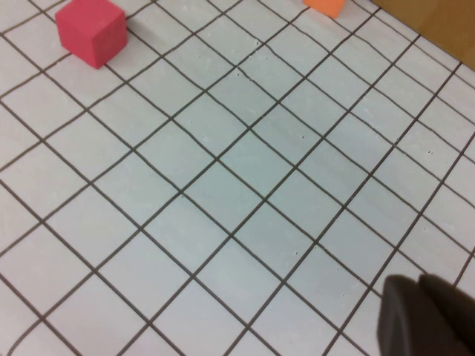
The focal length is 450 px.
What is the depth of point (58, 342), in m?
0.269
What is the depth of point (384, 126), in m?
0.388
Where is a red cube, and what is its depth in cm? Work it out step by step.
Location: (91, 30)
Endpoints: (59, 34), (127, 34)
Size in the image = 127 - 59 = 68 px
Real size ≈ 5.0 cm
Distance = focal length × real size / size in the image = 450 × 5.0 / 68 = 33.1 cm
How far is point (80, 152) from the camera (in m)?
0.323
